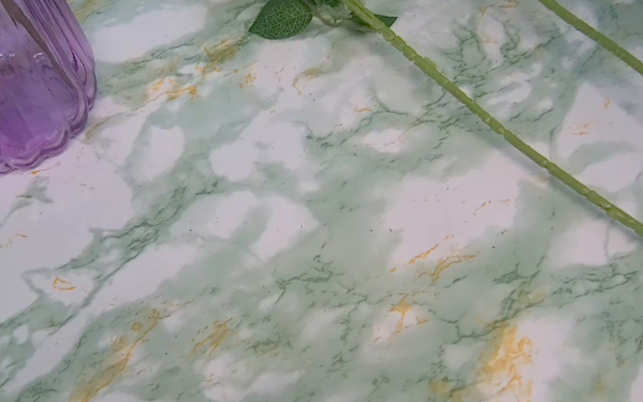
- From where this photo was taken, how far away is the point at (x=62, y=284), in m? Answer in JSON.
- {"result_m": 0.237}
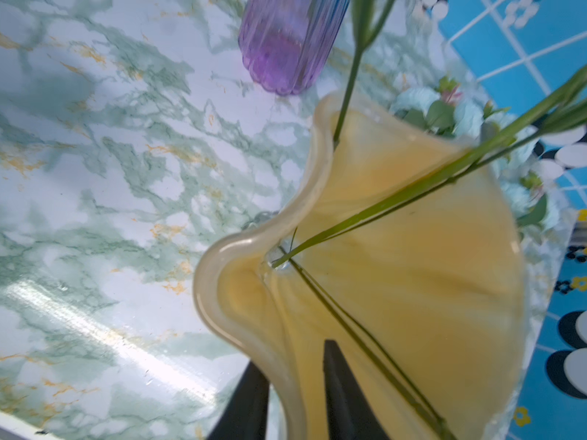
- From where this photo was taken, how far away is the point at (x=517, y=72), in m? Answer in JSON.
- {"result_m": 0.411}
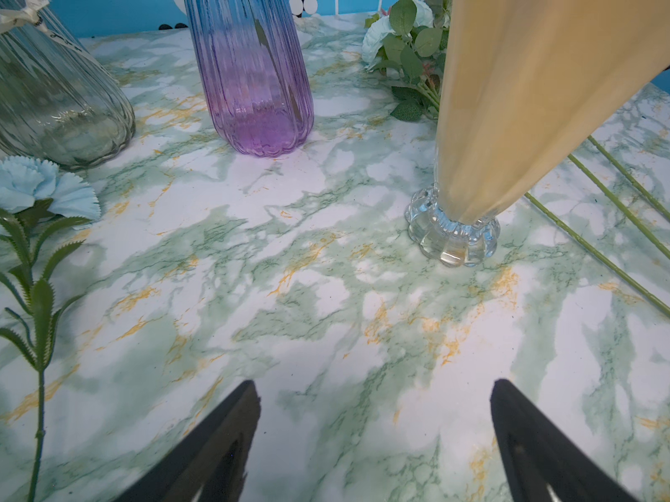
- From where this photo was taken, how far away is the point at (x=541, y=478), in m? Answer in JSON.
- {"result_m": 0.064}
